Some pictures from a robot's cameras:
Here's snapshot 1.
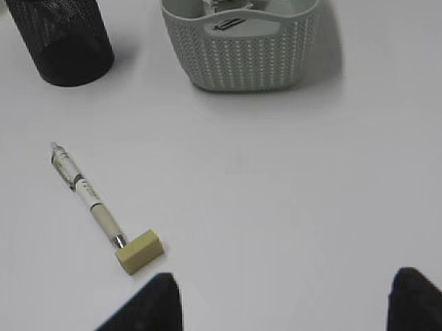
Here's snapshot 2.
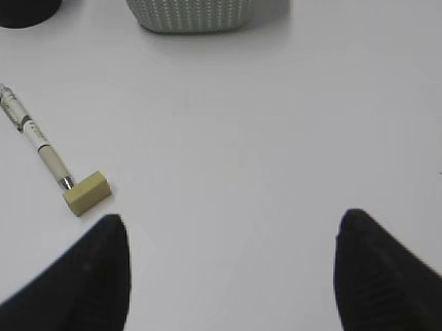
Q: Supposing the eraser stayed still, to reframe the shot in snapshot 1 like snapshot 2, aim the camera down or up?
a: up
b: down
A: b
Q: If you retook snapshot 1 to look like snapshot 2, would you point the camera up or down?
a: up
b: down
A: b
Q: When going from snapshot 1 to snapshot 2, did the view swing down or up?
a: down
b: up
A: a
